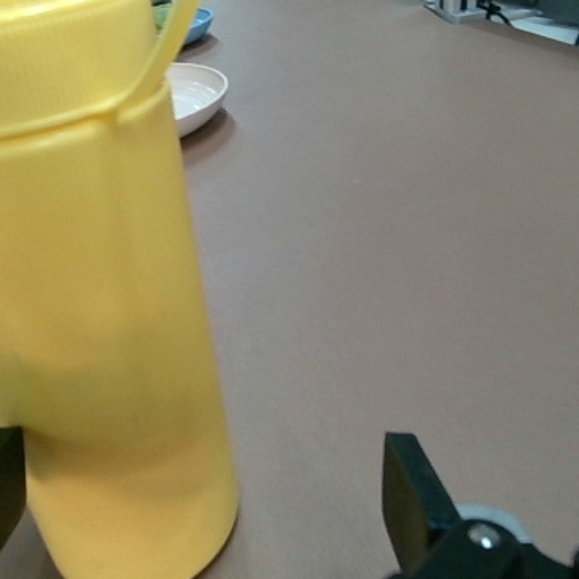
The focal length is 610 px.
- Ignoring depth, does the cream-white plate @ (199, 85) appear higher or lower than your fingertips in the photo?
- higher
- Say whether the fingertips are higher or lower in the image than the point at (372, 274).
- lower
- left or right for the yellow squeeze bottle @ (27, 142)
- left
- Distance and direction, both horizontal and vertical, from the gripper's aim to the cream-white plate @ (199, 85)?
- left: 0.032 m, then up: 0.140 m
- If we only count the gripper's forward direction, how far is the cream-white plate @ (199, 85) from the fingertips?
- 0.425 m
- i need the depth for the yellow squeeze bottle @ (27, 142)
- 0.109 m
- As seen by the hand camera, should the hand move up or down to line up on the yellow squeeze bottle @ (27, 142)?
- up
